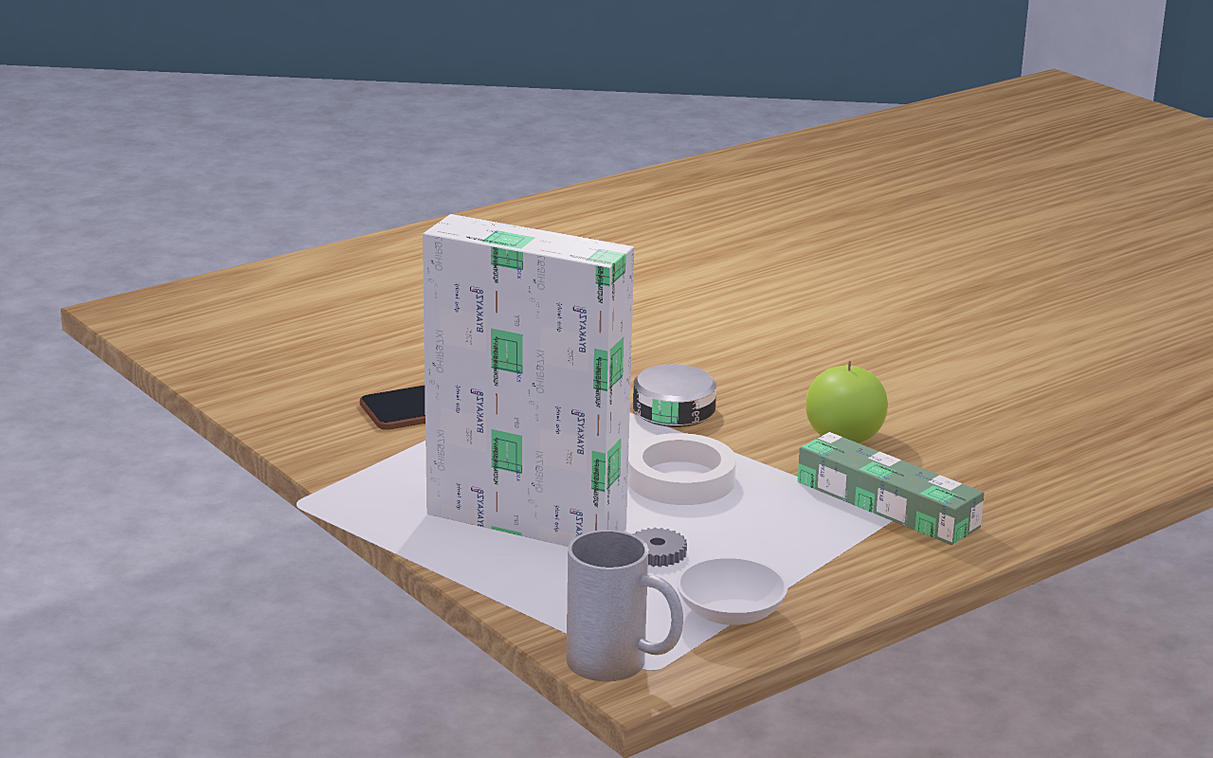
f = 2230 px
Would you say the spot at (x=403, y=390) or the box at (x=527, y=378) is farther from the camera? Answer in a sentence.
The spot at (x=403, y=390) is deeper.

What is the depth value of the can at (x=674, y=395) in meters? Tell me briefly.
Close to 2.24 meters.

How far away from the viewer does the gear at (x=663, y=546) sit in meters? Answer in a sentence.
The gear at (x=663, y=546) sits about 2.01 meters away.

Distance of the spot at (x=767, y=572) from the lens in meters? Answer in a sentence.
The spot at (x=767, y=572) sits about 1.95 meters away.

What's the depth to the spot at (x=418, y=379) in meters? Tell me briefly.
Depth: 2.35 meters.

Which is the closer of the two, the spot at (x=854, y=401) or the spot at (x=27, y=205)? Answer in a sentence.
That's the spot at (x=854, y=401).

